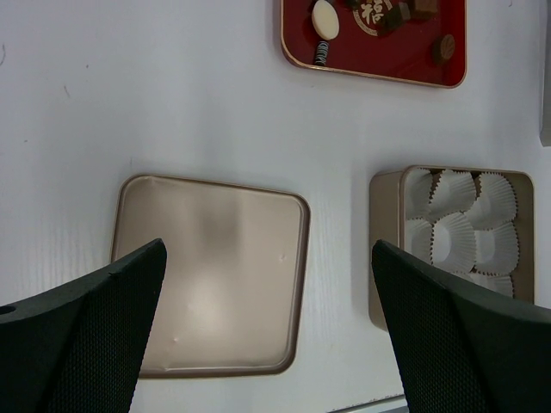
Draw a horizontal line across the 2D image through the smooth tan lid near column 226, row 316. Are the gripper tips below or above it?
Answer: Above.
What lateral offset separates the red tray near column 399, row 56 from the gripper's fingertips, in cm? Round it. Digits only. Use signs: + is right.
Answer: 15
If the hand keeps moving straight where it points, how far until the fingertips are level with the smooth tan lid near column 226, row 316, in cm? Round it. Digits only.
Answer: 5
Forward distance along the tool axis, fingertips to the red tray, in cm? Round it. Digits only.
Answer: 31
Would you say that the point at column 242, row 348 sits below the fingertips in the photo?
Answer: Yes.
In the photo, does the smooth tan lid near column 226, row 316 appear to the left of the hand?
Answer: Yes.
